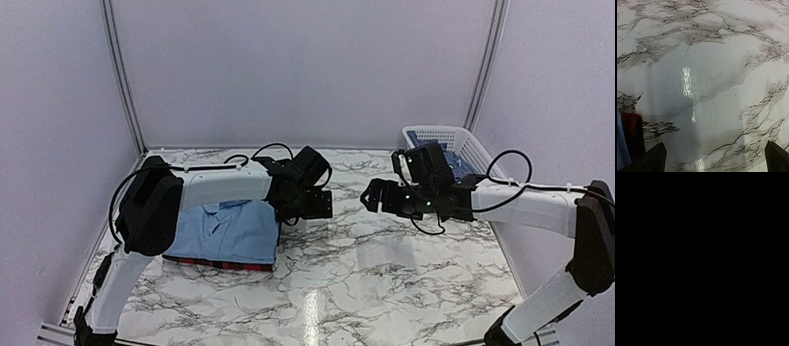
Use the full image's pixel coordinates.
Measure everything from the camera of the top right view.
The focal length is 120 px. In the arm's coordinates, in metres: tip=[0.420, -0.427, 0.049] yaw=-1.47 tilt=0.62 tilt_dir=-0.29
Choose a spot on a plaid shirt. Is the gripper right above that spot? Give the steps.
Plaid shirt: pixel (630, 122)
Going straight down, the gripper lands at: (707, 139)
Error right in the image ≈ -0.080 m
Error up in the image ≈ 0.022 m
Image right, in the arm's axes = (cos(yaw), sin(yaw)) = (cos(-1.47), sin(-1.47)) = (0.101, -0.995)
Image up, in the arm's axes = (-sin(yaw), cos(yaw)) = (0.995, 0.101)
Move = error right × image right + error up × image up = -0.080 × (0.101, -0.995) + 0.022 × (0.995, 0.101) = (0.014, 0.082) m
New position = tip + move = (0.420, -0.427) + (0.014, 0.082) = (0.434, -0.345) m
Length of the move = √(0.014² + 0.082²) = 0.083 m
Lined up (within 0.02 m)? 0.083 ≥ 0.02, so no
